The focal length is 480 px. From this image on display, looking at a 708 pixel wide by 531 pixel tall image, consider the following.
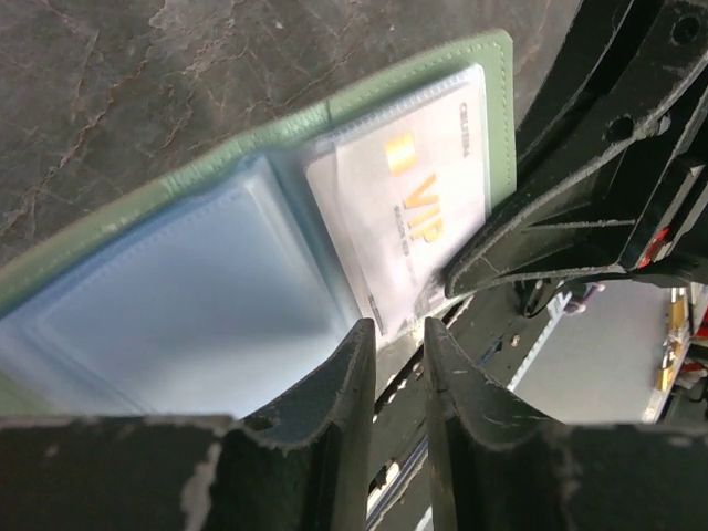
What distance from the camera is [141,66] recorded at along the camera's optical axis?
0.675ft

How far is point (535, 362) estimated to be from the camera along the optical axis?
46.2cm

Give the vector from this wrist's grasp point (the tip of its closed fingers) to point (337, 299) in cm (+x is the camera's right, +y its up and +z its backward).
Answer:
(-1.9, 0.9, 0.0)

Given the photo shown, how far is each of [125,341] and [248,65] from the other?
153mm

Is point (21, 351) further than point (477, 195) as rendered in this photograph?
No

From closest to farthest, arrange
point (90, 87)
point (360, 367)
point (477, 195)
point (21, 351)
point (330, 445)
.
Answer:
point (330, 445)
point (360, 367)
point (21, 351)
point (477, 195)
point (90, 87)

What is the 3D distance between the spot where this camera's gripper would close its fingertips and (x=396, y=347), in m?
0.187

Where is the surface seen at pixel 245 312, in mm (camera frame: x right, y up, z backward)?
(-29, -13, -132)

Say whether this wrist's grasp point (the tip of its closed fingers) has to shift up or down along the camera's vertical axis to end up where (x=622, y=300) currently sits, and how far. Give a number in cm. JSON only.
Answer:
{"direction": "down", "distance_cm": 2.7}

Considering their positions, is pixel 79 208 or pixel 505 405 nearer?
pixel 505 405

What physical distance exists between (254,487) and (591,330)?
1.899ft

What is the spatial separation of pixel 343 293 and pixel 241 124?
4.96 inches

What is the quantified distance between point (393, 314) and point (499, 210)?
0.174ft

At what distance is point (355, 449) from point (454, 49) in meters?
0.104

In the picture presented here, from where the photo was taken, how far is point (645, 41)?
0.466 feet

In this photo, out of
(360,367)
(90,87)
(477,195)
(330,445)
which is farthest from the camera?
(90,87)

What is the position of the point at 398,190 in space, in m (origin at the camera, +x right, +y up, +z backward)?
(0.013, 0.022, -0.139)

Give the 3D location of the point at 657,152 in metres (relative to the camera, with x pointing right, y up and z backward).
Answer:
(0.108, 0.040, -0.159)

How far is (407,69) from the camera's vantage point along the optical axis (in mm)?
128

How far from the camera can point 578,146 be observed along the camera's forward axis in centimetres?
15.6

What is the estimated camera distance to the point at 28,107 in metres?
0.185

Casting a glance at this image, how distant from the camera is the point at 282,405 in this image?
0.275 ft

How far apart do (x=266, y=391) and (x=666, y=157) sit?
156mm

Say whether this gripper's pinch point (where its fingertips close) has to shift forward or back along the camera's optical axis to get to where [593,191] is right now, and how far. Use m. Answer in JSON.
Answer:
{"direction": "forward", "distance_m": 0.027}

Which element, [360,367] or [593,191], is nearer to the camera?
[360,367]

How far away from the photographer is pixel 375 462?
33.4 cm

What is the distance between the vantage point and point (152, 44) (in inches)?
8.16
